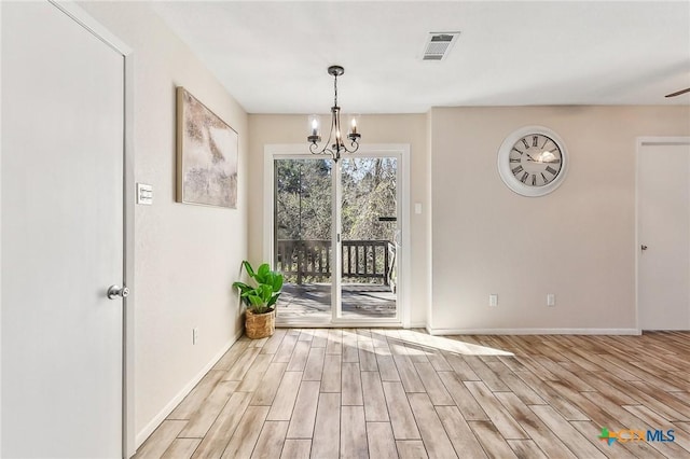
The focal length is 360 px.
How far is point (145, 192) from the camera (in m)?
2.008
